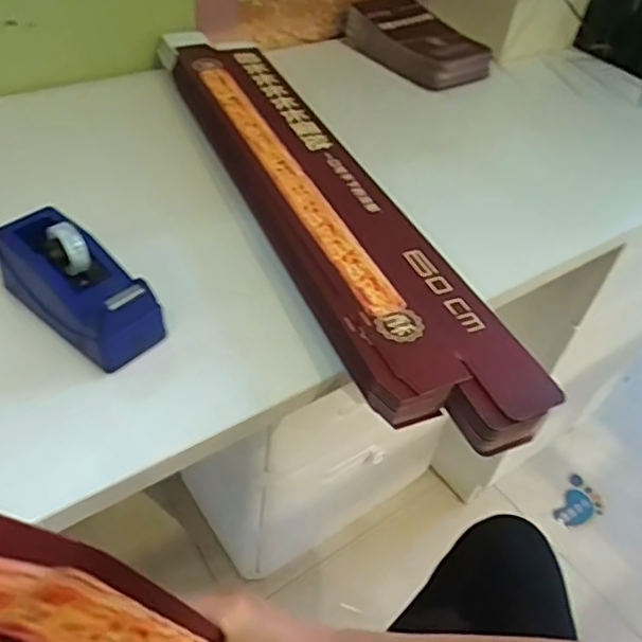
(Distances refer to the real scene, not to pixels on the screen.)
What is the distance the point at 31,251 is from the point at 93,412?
0.457ft

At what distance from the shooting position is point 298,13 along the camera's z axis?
97.2 centimetres

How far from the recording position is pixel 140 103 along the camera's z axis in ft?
2.655

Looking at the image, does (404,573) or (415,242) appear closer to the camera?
(415,242)

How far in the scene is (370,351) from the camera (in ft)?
1.624

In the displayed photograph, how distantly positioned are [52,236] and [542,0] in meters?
0.846

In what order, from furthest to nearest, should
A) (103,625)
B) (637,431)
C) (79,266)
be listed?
1. (637,431)
2. (79,266)
3. (103,625)

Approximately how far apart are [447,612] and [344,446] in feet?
1.256

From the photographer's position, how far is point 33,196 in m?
0.682

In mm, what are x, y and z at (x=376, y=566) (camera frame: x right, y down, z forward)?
(112, 493, 1240)

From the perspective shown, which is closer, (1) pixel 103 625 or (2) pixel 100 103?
(1) pixel 103 625

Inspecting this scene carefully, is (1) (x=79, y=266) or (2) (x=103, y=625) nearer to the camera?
(2) (x=103, y=625)

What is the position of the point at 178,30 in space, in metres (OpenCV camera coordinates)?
(-0.203, -0.414, 0.880)

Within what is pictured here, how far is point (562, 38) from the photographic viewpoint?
103.2 cm

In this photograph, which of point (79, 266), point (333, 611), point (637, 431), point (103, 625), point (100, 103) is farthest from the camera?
point (637, 431)

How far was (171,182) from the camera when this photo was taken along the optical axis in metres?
0.716

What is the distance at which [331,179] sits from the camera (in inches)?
25.92

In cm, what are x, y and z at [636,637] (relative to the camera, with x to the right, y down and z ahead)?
(61.4, 61.6, 120.2)

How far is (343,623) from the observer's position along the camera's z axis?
117.5 cm

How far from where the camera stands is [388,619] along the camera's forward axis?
47.04 inches

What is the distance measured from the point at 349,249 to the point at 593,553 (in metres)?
1.081

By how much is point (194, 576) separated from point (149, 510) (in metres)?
0.155

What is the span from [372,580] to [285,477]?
40.3 centimetres
